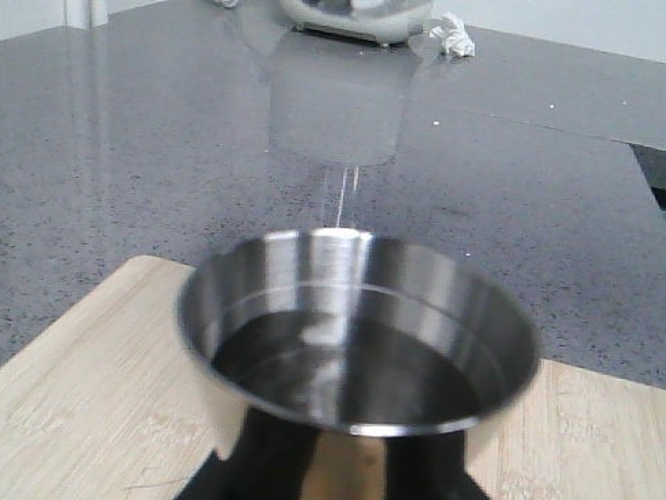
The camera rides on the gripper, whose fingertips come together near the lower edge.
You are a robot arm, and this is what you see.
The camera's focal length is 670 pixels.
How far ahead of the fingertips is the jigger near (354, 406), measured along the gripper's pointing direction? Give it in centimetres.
0.5 cm
